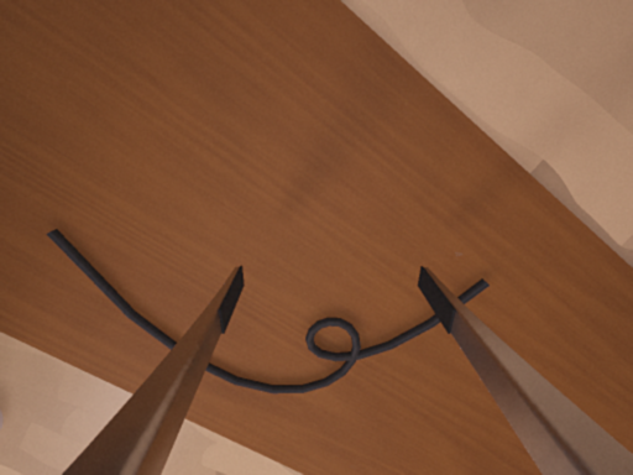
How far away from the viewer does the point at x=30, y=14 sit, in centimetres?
11.7
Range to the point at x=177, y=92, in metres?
0.127
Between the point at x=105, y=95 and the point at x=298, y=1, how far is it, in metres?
0.096
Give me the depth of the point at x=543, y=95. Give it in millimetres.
125
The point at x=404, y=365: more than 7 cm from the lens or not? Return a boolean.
True
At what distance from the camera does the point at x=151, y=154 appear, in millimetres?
137
